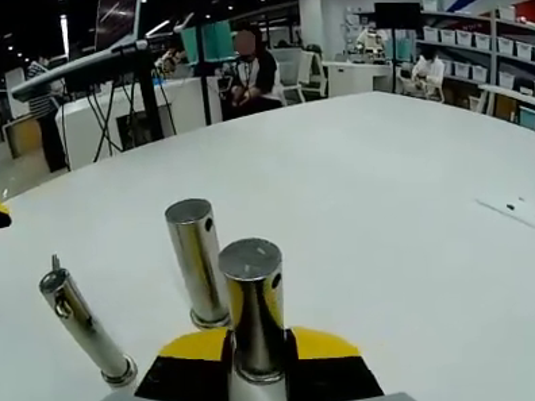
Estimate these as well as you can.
How far does the desk monitor at x=119, y=7 sit from the metal pin at x=250, y=263? Round it.
=> Looks like 64 cm.
Does the width of the metal pin at x=250, y=263 exceed 3 cm?
=> nope
